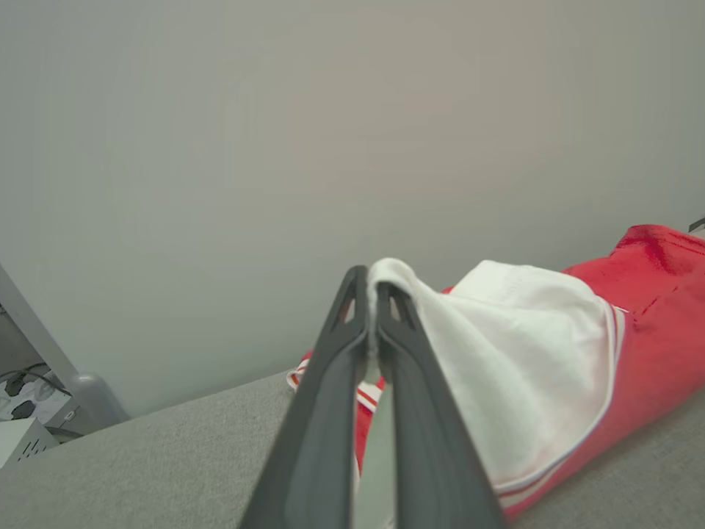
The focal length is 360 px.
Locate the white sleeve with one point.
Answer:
(526, 353)

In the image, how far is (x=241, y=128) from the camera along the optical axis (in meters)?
0.390

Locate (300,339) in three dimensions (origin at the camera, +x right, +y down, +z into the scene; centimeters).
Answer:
(-8.0, 11.7, 56.1)

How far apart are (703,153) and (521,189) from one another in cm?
37.4

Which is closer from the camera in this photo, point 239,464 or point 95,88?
point 239,464

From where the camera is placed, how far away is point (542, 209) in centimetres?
55.1

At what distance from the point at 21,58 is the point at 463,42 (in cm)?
45.1

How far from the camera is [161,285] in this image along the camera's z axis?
46.1 cm

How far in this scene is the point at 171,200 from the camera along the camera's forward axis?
0.411 metres

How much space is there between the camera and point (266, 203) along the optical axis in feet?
1.442

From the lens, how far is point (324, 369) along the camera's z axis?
0.072 meters

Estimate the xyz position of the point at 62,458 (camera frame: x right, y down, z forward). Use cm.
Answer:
(-22.6, 15.2, 27.3)

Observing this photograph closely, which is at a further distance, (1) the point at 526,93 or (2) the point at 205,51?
(1) the point at 526,93

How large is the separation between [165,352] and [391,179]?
40.2 centimetres

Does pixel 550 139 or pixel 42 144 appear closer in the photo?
pixel 42 144

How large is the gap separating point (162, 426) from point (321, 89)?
359 mm

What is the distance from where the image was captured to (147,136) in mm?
371

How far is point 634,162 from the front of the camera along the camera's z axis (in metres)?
0.552
